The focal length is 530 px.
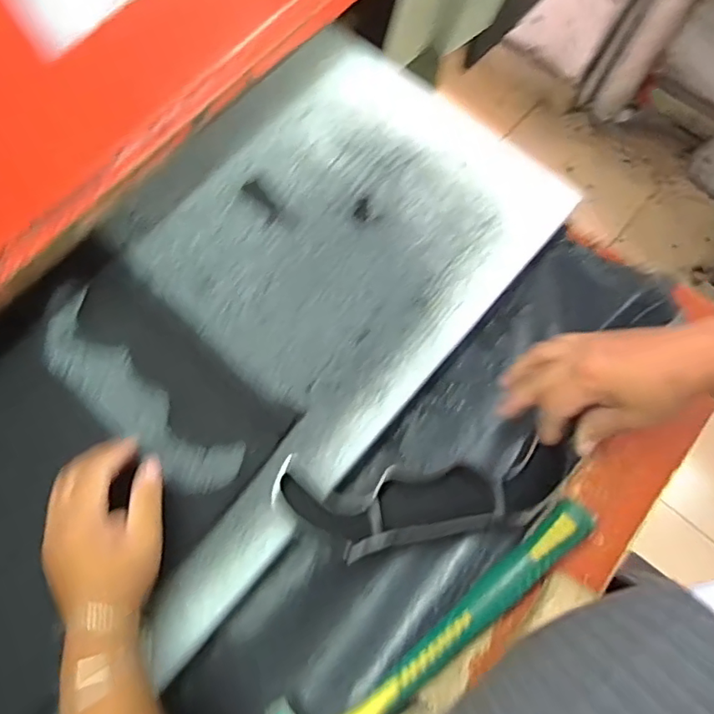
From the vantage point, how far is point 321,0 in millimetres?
502

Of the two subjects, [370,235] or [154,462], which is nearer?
[154,462]

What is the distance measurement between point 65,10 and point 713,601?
0.503 meters

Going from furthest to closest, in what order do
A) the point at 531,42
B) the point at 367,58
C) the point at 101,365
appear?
the point at 531,42 → the point at 367,58 → the point at 101,365

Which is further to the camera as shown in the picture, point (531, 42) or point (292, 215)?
point (531, 42)

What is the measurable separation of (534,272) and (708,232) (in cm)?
157.6

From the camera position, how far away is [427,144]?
0.554m

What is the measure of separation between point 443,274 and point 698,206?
5.499ft

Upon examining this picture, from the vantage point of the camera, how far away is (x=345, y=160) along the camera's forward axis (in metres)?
0.548

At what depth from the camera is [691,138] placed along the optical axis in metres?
1.861

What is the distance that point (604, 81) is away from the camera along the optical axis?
1.787 meters

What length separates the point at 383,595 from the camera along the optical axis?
46.0 centimetres

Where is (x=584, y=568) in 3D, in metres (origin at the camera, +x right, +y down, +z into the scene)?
(0.188, 0.174, 0.454)

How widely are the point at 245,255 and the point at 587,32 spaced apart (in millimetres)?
1609

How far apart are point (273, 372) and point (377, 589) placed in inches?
8.13

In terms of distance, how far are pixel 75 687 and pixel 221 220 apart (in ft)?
1.303

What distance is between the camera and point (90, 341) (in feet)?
1.578

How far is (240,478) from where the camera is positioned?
458 millimetres

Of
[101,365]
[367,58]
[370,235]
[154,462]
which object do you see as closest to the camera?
[154,462]

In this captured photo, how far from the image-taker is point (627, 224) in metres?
1.750

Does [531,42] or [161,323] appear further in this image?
[531,42]

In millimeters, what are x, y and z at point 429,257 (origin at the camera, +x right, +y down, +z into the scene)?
(71, -99, 523)

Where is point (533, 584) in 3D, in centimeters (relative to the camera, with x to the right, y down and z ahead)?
(14.0, 18.0, 43.5)
